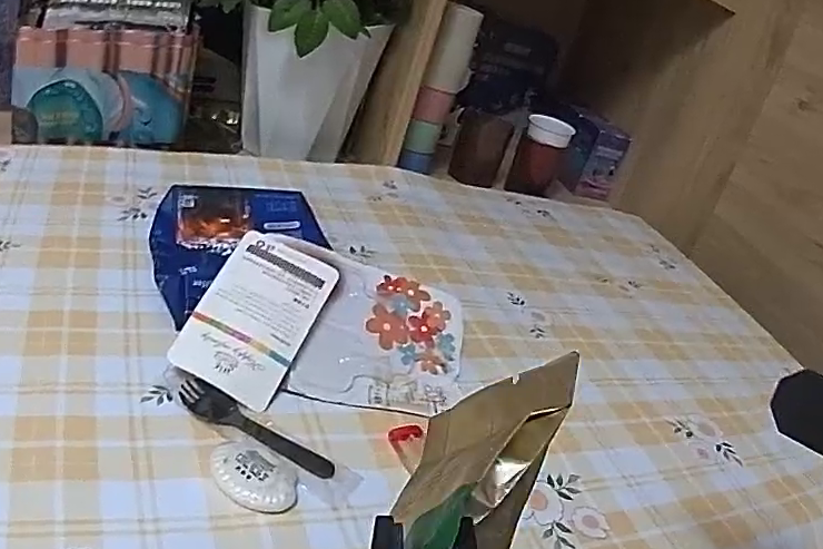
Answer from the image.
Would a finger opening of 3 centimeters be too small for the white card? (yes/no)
Yes.
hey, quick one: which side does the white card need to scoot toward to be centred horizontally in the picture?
right
